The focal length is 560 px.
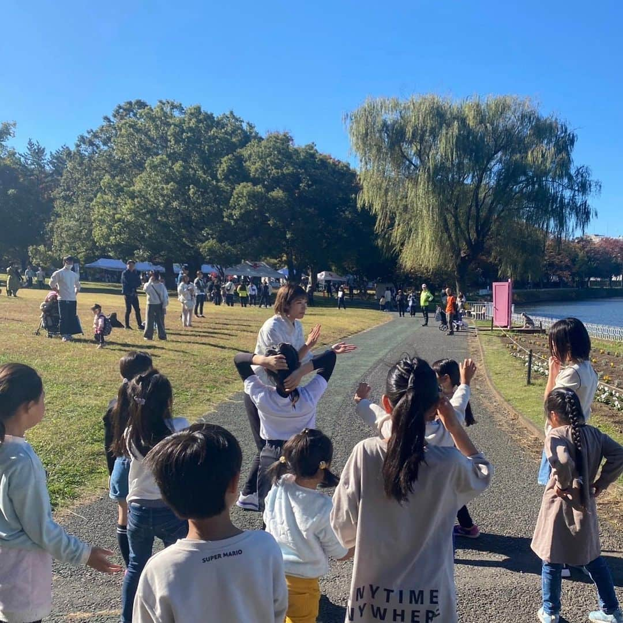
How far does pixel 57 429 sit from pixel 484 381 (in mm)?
7967

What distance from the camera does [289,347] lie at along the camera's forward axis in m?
3.64

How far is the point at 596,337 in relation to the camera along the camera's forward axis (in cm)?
1878

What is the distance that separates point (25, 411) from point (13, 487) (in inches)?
14.1

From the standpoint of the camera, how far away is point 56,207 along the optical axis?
5203 centimetres

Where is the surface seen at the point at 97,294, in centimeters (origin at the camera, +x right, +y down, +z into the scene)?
(-1346, -105, 3503)

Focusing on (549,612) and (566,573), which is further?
(566,573)

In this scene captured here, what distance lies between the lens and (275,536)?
2615mm

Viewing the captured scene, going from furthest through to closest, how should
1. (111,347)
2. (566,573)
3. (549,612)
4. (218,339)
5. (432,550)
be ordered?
(218,339) > (111,347) > (566,573) > (549,612) > (432,550)

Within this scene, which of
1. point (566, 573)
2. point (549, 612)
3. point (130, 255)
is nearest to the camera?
point (549, 612)

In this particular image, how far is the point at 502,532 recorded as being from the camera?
4273 mm

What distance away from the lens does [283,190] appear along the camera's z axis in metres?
41.5

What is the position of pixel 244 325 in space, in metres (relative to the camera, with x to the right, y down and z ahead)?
(-2.42, 0.50, 20.22)

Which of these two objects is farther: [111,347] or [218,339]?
[218,339]

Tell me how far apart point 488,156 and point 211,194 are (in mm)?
20897

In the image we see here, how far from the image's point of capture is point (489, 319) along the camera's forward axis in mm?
28828

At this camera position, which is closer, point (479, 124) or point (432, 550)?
point (432, 550)

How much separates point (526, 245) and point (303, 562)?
28.6 metres

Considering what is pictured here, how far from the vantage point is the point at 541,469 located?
368 cm

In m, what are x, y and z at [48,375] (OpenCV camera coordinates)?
(-4.31, 1.04, 9.14)

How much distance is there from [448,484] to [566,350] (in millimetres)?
2002

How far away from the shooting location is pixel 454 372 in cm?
385

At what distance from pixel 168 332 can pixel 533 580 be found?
13.6 m
